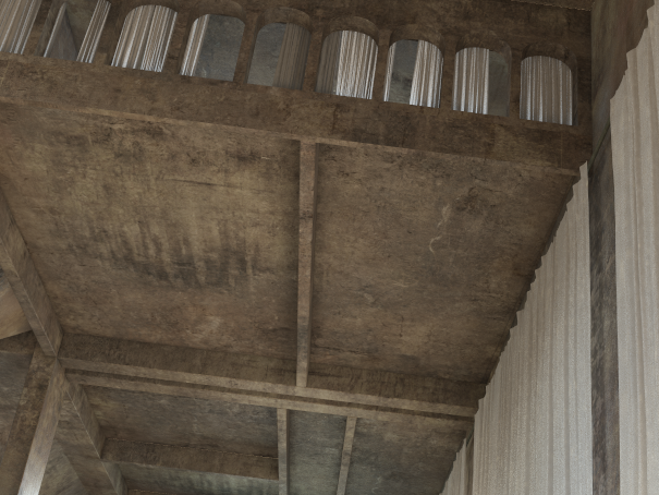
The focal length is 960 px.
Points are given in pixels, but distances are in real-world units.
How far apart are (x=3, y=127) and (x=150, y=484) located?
47.6ft

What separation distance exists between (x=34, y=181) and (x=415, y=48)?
6908mm

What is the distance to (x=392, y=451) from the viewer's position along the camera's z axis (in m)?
21.6

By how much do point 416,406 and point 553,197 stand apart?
632cm

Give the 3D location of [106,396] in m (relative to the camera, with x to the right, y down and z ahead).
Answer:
(-4.85, 3.24, 20.82)

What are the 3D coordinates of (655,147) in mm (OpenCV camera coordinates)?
(2959, -903, 8700)

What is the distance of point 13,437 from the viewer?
56.6ft

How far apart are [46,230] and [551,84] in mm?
8107

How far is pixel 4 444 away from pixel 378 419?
8983mm

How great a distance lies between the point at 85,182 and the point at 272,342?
5088mm

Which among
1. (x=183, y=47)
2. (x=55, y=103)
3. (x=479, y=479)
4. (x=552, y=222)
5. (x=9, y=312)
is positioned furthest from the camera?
(x=9, y=312)

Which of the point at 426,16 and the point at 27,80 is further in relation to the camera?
the point at 426,16

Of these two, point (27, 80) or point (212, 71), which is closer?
point (27, 80)

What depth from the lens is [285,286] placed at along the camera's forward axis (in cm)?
1603

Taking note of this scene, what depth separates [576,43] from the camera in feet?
42.5

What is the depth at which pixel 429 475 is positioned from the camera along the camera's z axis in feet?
74.3

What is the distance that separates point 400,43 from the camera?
56.0ft

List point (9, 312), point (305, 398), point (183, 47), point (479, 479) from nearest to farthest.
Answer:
1. point (183, 47)
2. point (479, 479)
3. point (9, 312)
4. point (305, 398)

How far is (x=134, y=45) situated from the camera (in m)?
13.0

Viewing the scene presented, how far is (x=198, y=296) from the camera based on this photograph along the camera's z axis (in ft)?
54.6

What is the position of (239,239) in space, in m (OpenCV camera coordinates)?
(-1.40, -0.11, 15.03)

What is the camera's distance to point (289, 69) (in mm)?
12893

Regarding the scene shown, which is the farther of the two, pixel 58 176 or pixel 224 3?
pixel 58 176
